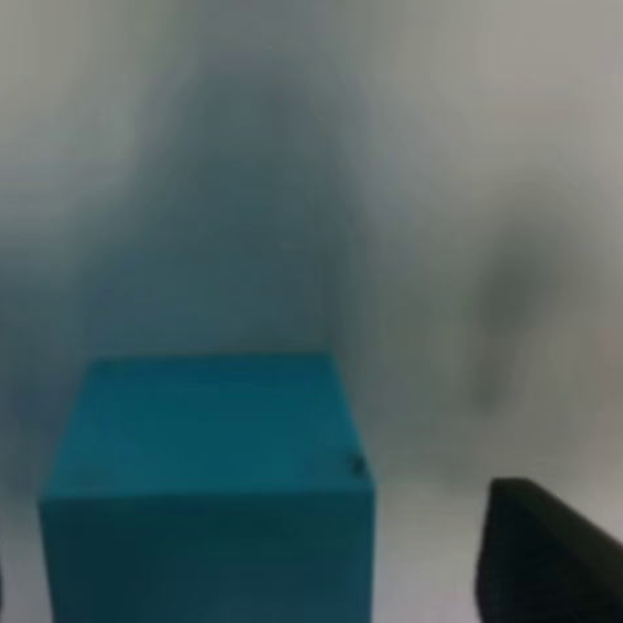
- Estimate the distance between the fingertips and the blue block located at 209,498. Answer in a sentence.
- The blue block located at 209,498 is located 2.6 centimetres from the end effector's fingertips.
